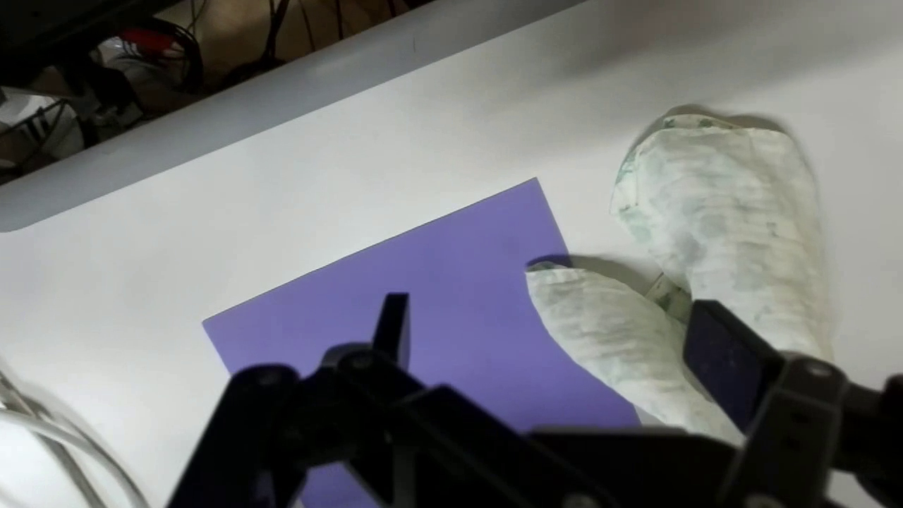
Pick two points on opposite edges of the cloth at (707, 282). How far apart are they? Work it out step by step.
Physical size ≈ 16.5 cm
Edge pixels: (616, 390), (806, 166)
Size in the image = √((806 − 616)² + (390 − 166)²) = 294 px
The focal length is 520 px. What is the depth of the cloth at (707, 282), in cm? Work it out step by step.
Depth = focal length × physical size / size in the image = 520 × 16.5 / 294 = 29.2 cm
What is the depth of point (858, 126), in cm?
30.1
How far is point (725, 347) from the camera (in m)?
0.138
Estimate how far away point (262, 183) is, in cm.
34.6
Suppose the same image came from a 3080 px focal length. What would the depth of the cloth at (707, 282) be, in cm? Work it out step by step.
Depth = focal length × physical size / size in the image = 3080 × 16.5 / 294 = 172.9 cm
